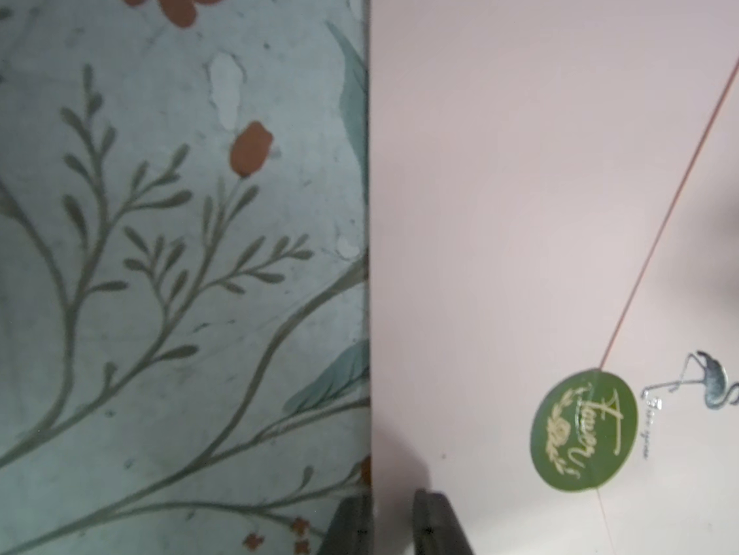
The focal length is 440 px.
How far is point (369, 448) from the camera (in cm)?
9.0
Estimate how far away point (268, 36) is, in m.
0.075
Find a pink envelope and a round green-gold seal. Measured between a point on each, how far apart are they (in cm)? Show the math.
Pink envelope: at (607, 29), depth: about 8.7 cm
Round green-gold seal: at (586, 418), depth: about 10.1 cm
Gap in the image plane: about 7.7 cm
Depth gap = 10.1 - 8.7 = 1.4 cm
Distance = sqrt(gap in the image plane^2 + depth gap^2) = sqrt(7.7^2 + 1.4^2) = 7.8 cm
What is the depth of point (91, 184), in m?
0.072
